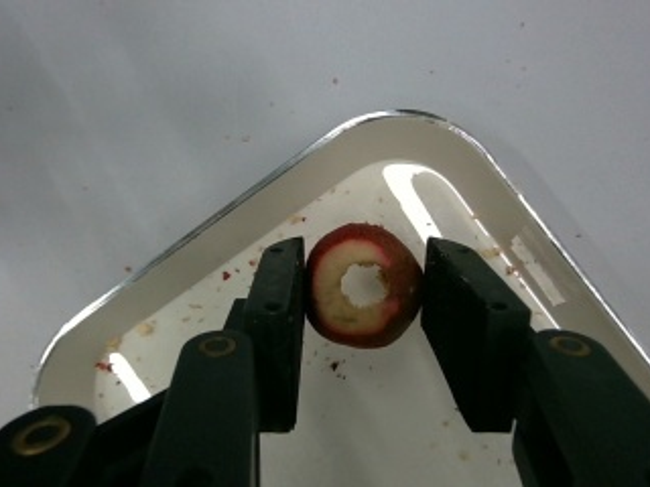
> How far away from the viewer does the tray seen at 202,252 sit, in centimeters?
13.2
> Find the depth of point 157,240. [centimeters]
14.7
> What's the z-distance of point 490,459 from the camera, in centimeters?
12.2
